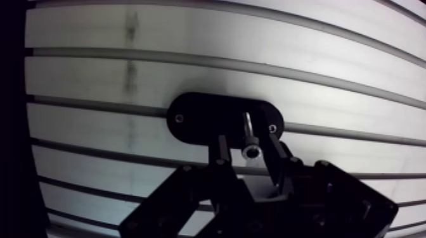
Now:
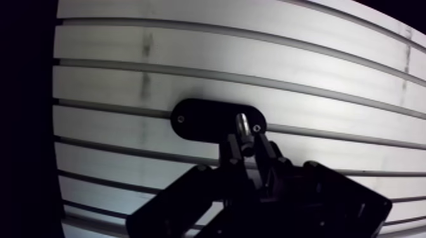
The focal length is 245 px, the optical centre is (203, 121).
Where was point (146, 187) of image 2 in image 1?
[136, 196]
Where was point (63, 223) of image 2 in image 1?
[49, 234]
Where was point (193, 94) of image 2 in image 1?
[190, 86]
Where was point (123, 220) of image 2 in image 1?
[113, 231]
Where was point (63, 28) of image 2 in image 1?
[35, 11]
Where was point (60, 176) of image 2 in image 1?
[41, 183]
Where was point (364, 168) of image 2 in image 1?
[384, 170]
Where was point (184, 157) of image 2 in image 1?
[179, 162]
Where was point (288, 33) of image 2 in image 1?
[304, 12]
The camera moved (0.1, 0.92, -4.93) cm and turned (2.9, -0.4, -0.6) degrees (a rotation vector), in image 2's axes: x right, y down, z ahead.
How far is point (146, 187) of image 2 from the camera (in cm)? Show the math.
In image 1: (136, 196)
Lens distortion: too large to triangulate
Depth ≈ 29.5 cm
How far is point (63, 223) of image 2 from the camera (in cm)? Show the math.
In image 1: (49, 234)
Lens distortion: too large to triangulate
Depth ≈ 29.6 cm
